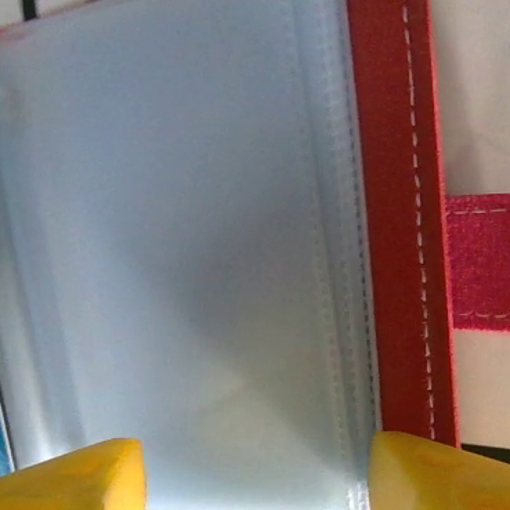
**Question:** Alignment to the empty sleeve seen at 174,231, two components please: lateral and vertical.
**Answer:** The offset is 14 mm to the left and 36 mm up.

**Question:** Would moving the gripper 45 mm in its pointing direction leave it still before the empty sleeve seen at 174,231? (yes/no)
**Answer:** No

